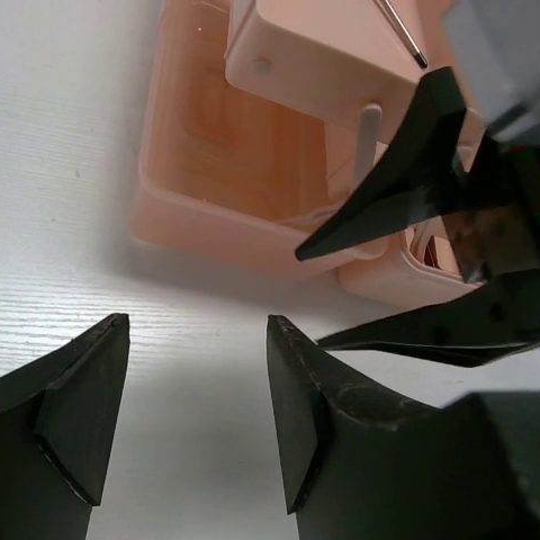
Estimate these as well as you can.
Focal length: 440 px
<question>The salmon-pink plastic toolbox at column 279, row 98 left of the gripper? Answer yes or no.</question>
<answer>no</answer>
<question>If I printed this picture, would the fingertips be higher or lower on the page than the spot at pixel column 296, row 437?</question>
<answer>higher</answer>
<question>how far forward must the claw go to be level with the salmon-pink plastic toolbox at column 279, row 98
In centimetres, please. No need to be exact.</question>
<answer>15 cm</answer>
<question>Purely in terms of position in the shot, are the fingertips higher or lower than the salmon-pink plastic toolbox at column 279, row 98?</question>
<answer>lower</answer>
